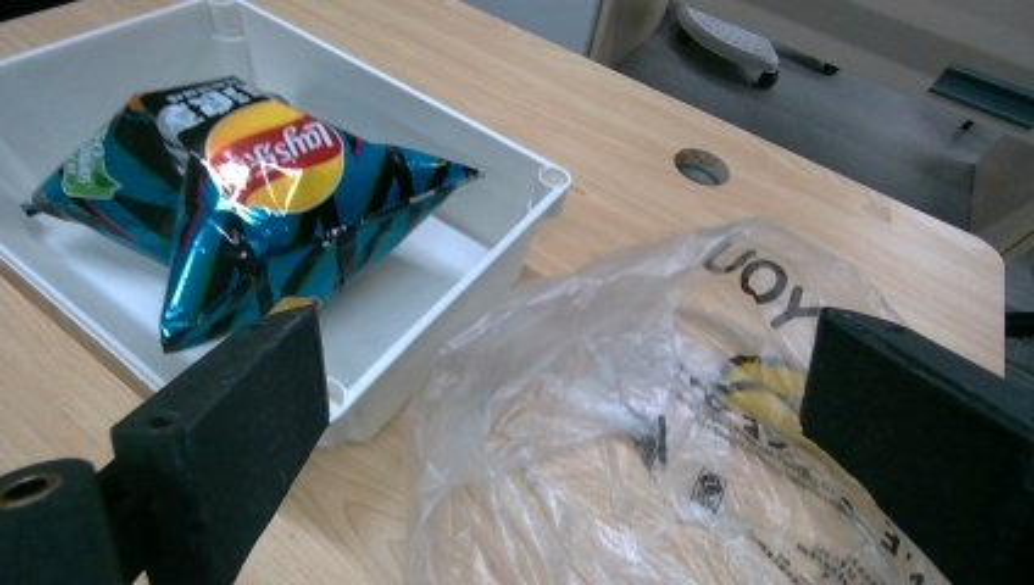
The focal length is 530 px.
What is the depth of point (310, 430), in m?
0.088
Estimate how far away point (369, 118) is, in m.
0.359
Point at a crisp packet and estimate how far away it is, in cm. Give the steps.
Location: (306, 198)
Endpoints: (214, 124), (342, 287)
Size in pixels = √((342 − 214)² + (287 − 124)²) = 207 px
True size ≈ 9.2 cm
Depth = focal length × true size ÷ size in pixels = 530 × 9.2 ÷ 207 = 23.6 cm
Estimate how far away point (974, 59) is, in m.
1.100
